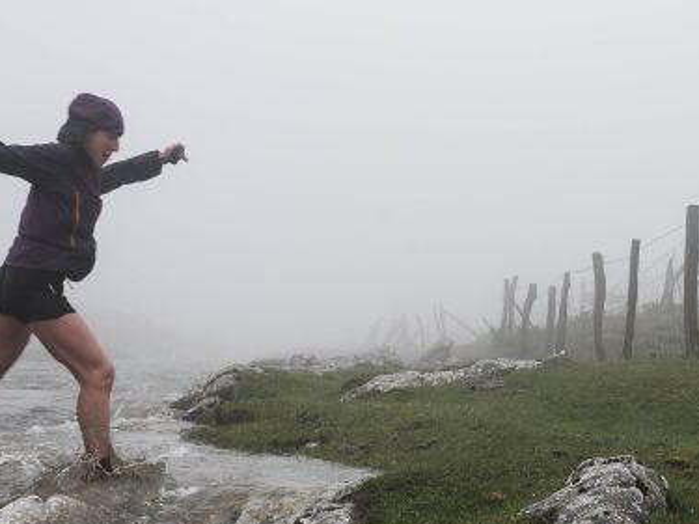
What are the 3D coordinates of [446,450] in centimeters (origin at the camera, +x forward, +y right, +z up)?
(1222, 127, -244)

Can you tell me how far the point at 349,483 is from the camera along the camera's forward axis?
411 inches

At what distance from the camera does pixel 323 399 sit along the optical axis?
19.9 meters

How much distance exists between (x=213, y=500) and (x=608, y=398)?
8.25m

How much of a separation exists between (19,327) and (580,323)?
36.1 meters

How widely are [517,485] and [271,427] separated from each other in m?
7.36

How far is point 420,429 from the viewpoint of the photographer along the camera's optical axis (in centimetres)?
1451

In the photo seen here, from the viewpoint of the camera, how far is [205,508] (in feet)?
33.4

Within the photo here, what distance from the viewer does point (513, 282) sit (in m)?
42.0

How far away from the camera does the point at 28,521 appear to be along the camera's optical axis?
932cm

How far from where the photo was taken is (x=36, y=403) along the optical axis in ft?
72.6

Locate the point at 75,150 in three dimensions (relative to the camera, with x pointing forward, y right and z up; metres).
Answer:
(10.21, -2.57, 1.04)

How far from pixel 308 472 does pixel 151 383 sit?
891 inches

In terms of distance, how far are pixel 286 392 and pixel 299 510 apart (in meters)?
11.8

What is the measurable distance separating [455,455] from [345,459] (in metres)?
2.46

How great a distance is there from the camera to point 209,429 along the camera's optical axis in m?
16.8

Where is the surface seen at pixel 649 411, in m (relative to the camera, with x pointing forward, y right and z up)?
(15.10, 4.93, -2.46)

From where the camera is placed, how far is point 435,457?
11.5 meters
